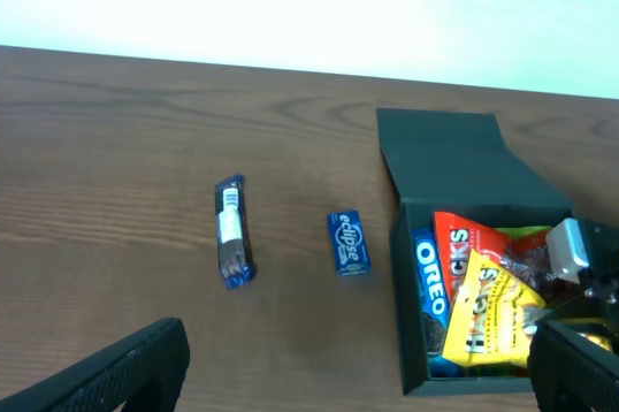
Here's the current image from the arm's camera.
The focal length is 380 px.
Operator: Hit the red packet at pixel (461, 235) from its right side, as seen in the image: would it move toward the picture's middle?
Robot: yes
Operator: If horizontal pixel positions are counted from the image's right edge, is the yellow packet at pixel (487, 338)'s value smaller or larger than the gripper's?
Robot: smaller
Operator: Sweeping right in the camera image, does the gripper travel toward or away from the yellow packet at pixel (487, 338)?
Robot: toward
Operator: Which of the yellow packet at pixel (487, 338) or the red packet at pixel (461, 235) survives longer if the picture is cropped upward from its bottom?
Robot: the red packet
